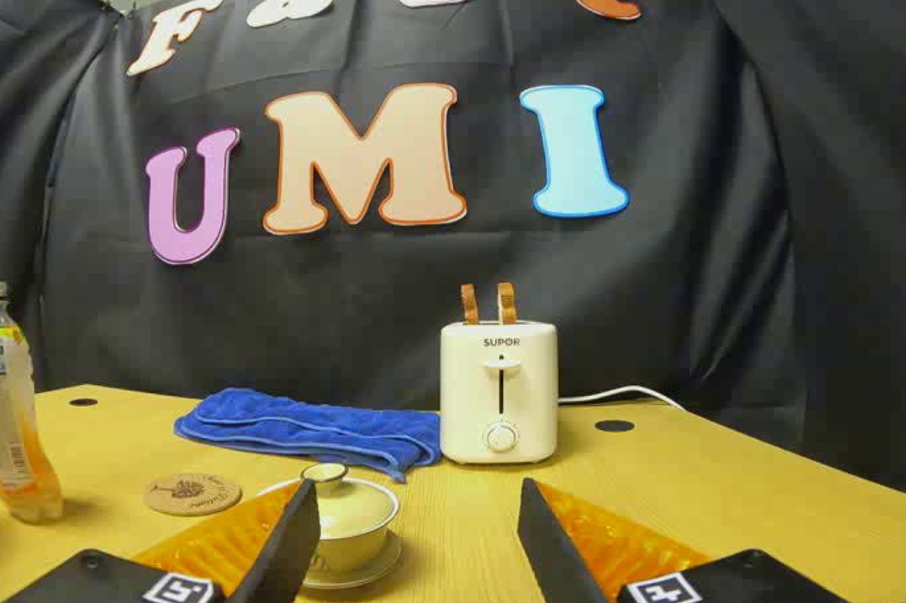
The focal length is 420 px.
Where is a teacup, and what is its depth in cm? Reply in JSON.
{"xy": [350, 519], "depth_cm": 20.7}
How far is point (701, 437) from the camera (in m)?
0.443
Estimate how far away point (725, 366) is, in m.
0.620
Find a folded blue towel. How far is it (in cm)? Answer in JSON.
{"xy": [308, 429], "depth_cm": 49.0}
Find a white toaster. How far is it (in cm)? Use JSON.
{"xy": [497, 391], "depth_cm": 43.5}
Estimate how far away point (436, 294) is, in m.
0.748
